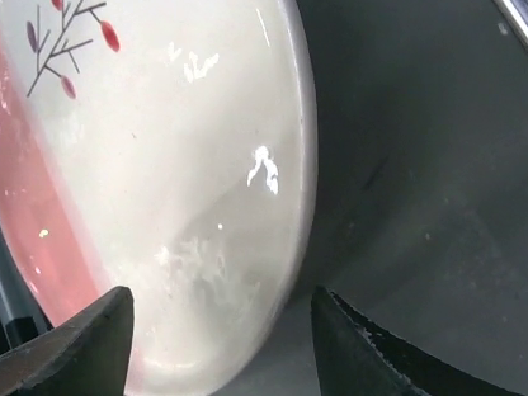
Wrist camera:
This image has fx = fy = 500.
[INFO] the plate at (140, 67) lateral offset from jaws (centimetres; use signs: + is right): -2.7
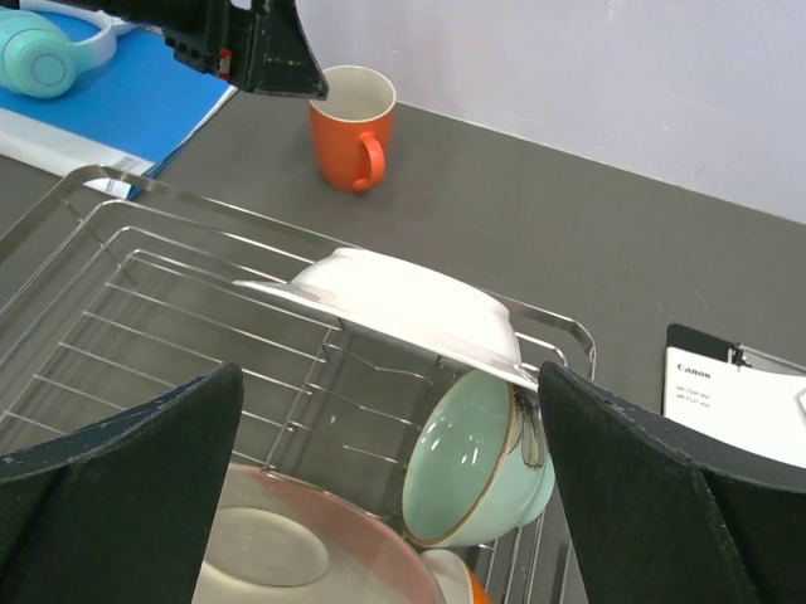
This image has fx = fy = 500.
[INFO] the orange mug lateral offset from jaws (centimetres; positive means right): -4.2
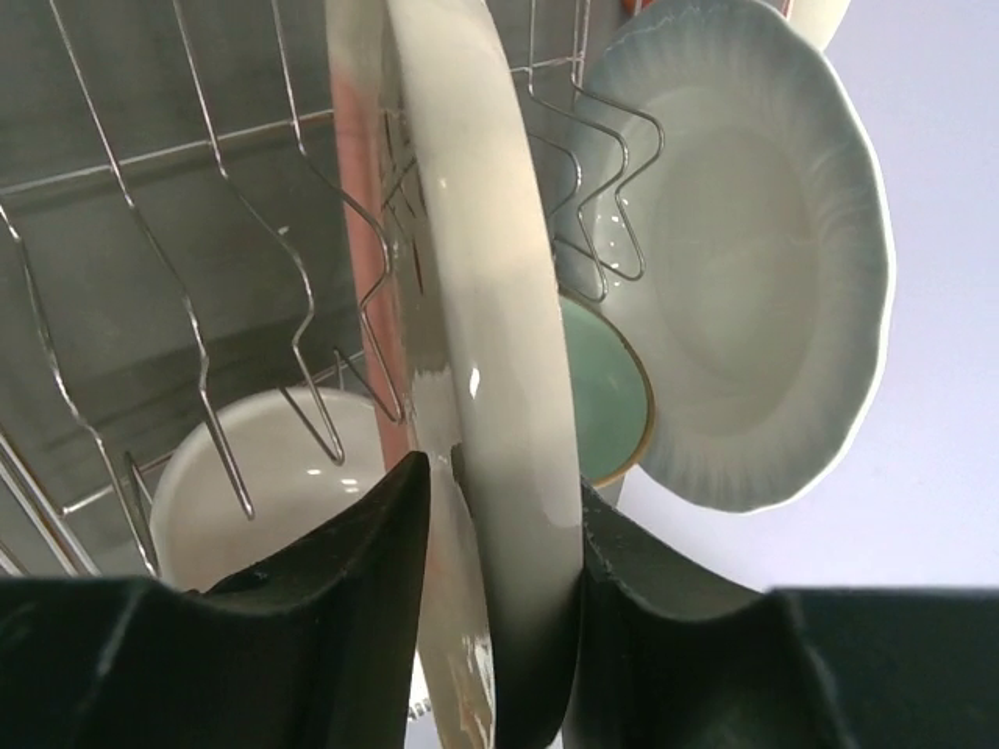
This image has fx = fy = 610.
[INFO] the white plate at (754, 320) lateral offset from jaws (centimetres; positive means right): 10.8
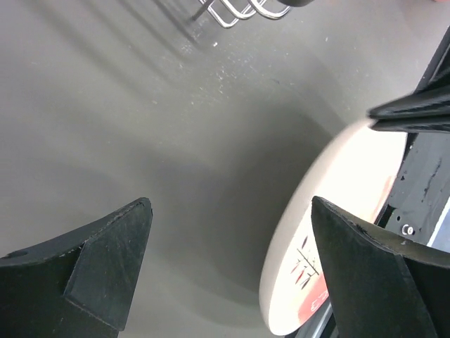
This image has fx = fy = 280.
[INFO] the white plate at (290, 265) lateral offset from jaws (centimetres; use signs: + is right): 4.1
